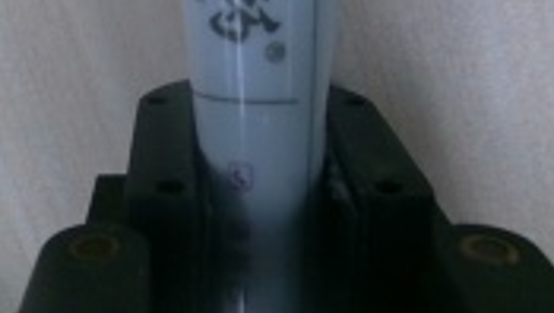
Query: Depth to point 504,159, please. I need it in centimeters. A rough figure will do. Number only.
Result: 11
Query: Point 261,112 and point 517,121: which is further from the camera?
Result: point 517,121
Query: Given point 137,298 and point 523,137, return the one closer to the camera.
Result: point 137,298
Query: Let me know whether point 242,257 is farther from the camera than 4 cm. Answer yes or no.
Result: yes
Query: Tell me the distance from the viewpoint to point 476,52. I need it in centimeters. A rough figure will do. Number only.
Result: 11
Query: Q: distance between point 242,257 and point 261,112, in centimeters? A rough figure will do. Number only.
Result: 2
